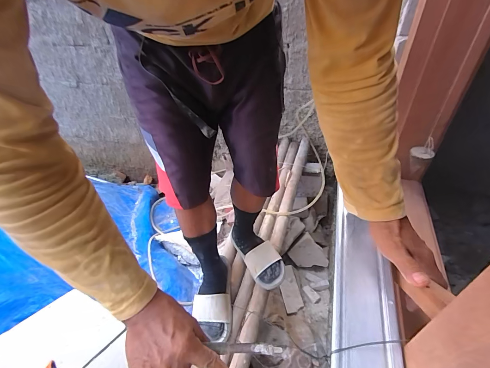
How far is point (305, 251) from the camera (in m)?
1.20
